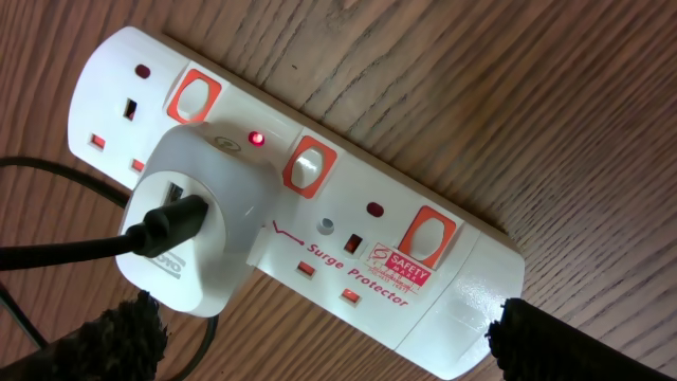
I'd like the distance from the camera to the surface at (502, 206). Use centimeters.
14.8

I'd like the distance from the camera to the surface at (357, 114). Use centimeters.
15.0

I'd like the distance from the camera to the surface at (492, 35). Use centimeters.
13.1

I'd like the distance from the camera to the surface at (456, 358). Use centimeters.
14.4

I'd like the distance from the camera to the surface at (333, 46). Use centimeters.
14.5

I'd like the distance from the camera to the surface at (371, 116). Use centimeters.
14.9

